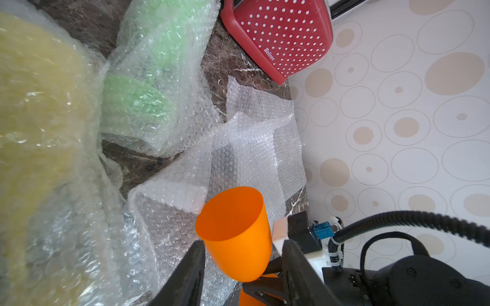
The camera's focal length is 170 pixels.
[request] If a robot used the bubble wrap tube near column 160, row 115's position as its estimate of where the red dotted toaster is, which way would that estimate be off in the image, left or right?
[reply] Left.
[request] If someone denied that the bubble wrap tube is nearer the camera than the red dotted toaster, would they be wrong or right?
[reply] Wrong.
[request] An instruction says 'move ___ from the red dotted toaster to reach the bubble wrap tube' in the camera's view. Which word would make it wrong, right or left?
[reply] Right.
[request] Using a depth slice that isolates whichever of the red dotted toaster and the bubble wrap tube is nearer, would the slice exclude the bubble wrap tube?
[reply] No.
